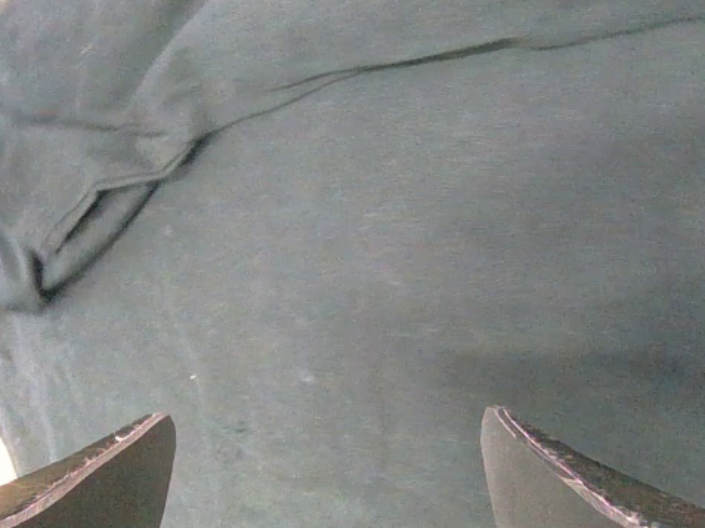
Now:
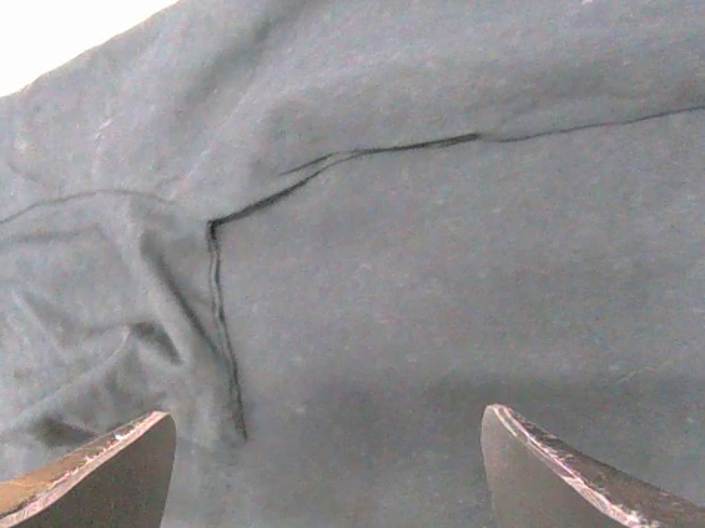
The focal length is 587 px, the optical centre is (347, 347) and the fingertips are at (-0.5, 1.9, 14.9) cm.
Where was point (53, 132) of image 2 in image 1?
[35, 61]
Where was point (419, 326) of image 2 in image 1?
[439, 289]
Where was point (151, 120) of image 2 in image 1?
[130, 41]
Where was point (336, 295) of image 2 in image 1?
[342, 249]
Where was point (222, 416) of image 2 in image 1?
[227, 379]
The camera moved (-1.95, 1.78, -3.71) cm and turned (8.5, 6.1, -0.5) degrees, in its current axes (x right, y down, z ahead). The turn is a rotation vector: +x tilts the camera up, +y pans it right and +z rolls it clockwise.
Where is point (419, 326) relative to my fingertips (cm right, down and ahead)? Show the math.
Same point in image 1: (439, 289)
Lens distortion: small
Without the rotation = (439, 289) rotated by (-8.5, -6.1, 0.5) degrees = (376, 377)
Shift in y = 377 - 326 = 51 px
Pixels from centre = 377 - 347 = 30 px
Depth = (focal length × move down - pixels from centre × move ahead) / shift = (587 × 1.78 - 30 × (-3.71)) / 51 = (1044.86 - (-111.3)) / 51 = 1156.16 / 51 = 22.7 cm
Right of the camera = (x - centre x) × depth / focal length = (419 - 347) × 22.7 / 587 = 2.8 cm
Down from the camera = (y - centre y) × depth / focal length = (326 - 347) × 22.7 / 587 = -0.8 cm
Offset = (right, down, depth) - fingertips = (2.8, -0.8, 22.7) - (-0.5, 1.9, 14.9) = (3.3, -2.7, 7.8) cm
Is that point where the fingertips would close? no
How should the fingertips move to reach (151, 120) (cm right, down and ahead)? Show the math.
Same point in image 1: (130, 41)
Lens distortion: small
Without the rotation = (130, 41) rotated by (-8.5, -6.1, 0.5) degrees = (75, 132)
Shift in x = 75 - 151 = -76 px
Pixels from centre = 75 - 347 = -272 px
Depth = (focal length × move right - pixels from centre × move ahead) / shift = (587 × (-1.95) - (-272) × (-3.71)) / (-76) = (-1144.65 - 1009.12) / (-76) = -2153.77 / (-76) = 28.3 cm
Right of the camera ≈ -9.5 cm
Down from the camera ≈ -11.1 cm
Offset = (right, down, depth) - fingertips = (-9.5, -11.1, 28.3) - (-0.5, 1.9, 14.9) = (-9.0, -13.0, 13.4) cm
Is that point where the fingertips would close? no
